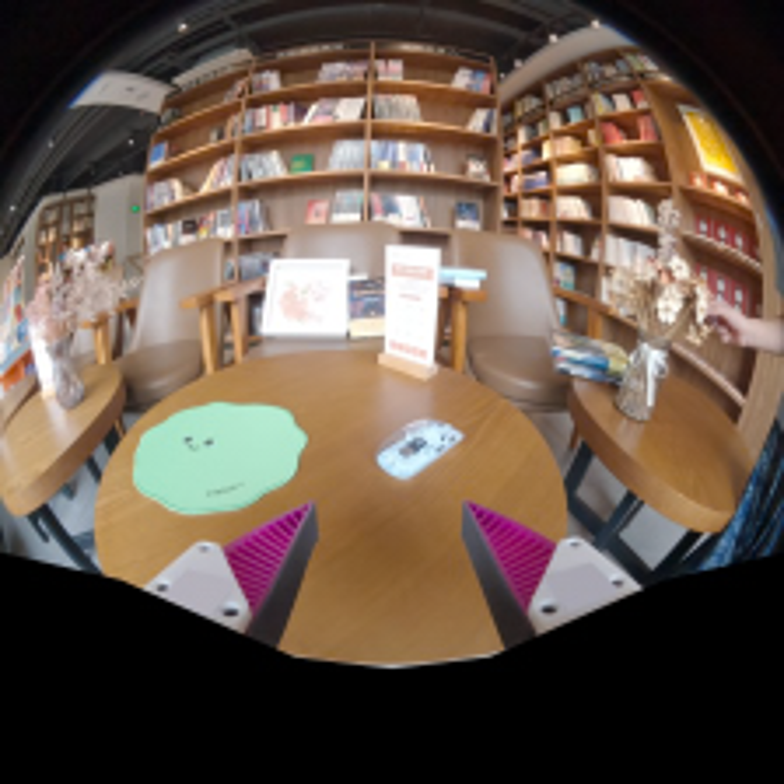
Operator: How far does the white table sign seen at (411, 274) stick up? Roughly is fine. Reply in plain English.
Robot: It stands 205 mm high.
